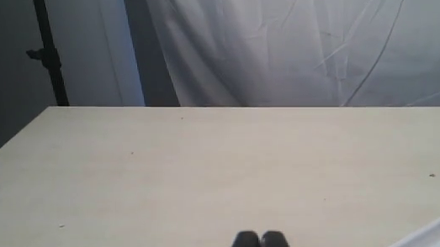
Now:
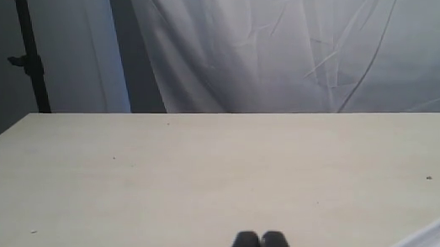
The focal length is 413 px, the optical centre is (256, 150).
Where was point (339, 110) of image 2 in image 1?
[347, 102]
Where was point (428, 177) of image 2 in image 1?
[431, 175]
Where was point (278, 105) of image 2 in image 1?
[287, 96]
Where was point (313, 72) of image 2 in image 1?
[322, 64]
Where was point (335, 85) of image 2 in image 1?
[344, 77]
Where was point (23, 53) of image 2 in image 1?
[41, 46]
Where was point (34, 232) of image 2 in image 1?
[61, 227]
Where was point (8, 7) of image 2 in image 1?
[25, 1]
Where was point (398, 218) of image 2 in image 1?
[401, 216]
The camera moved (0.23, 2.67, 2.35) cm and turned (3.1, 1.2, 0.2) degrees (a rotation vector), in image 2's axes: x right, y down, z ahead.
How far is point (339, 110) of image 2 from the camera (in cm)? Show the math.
Match in image 1: (347, 102)
Lens distortion: small
Corrected for the turn = (347, 102) rotated by (-3.1, -1.2, -0.2) degrees = (337, 124)
Shift in y = 124 - 110 = 14 px
Pixels from centre = 124 - 150 = -26 px
Depth = (focal length * move down - pixels from centre * move ahead) / shift = (413 * 2.67 - (-26) * 2.35) / 14 = (1102.71 - (-61.1)) / 14 = 1163.81 / 14 = 83.1 cm
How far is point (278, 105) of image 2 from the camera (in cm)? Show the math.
Match in image 1: (287, 96)
Lens distortion: small
Corrected for the turn = (287, 96) rotated by (-3.1, -1.2, -0.2) degrees = (278, 119)
Shift in y = 119 - 105 = 14 px
Pixels from centre = 119 - 150 = -31 px
Depth = (focal length * move down - pixels from centre * move ahead) / shift = (413 * 2.67 - (-31) * 2.35) / 14 = (1102.71 - (-72.85)) / 14 = 1175.56 / 14 = 84.0 cm
